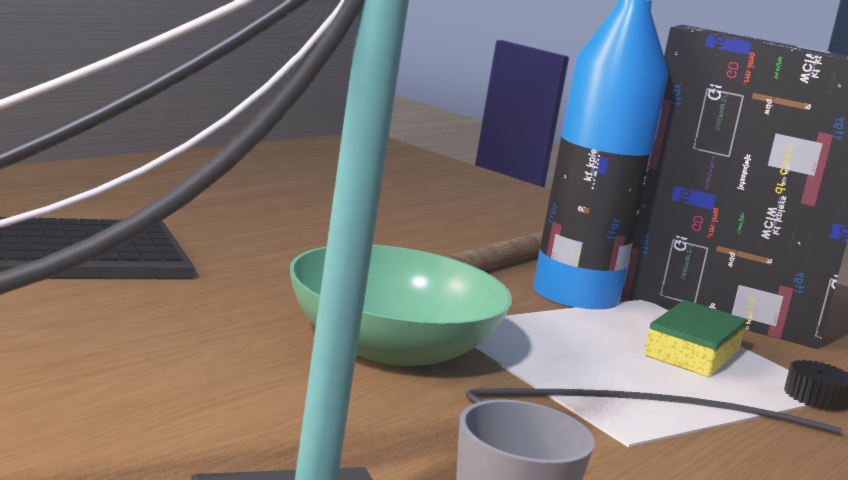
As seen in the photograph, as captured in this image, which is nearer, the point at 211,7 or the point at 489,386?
the point at 489,386

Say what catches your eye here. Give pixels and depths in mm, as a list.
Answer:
- box [746,184]: 1137 mm
- gear [817,385]: 987 mm

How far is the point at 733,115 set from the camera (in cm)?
112.8

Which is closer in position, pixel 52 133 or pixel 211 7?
pixel 52 133

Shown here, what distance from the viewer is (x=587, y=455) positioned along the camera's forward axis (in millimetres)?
619

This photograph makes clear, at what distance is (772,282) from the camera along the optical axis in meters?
1.147

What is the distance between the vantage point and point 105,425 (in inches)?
30.55

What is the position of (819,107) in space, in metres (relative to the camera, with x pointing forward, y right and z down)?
(1.097, 0.366, -0.123)

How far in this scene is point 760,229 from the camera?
3.743 ft

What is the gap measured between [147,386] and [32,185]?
0.503 m

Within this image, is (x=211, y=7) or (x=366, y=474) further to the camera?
(x=211, y=7)

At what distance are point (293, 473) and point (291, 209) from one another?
63.4cm

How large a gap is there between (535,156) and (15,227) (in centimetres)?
298.4

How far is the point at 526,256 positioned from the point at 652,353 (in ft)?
0.826

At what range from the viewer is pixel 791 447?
35.92 inches

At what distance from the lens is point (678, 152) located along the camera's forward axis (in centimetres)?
115.5

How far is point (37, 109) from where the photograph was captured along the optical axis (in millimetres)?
1331

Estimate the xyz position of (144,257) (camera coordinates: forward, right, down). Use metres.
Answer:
(1.049, -0.247, 0.015)
